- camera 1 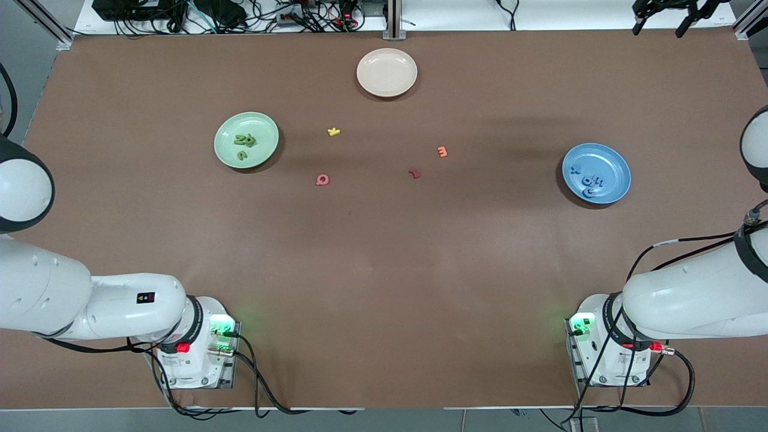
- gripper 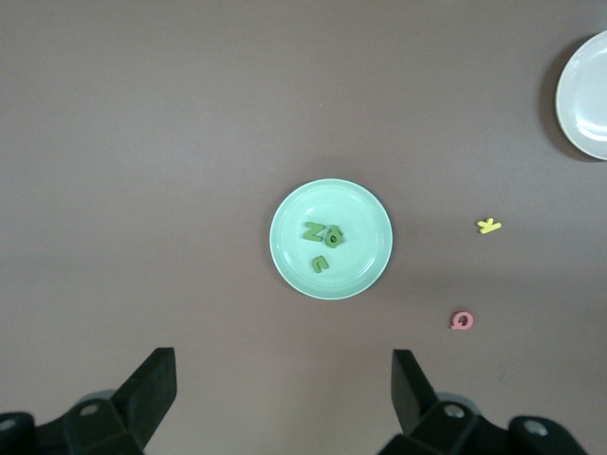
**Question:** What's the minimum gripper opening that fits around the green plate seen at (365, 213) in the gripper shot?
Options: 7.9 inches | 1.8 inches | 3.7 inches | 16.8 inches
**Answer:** 7.9 inches

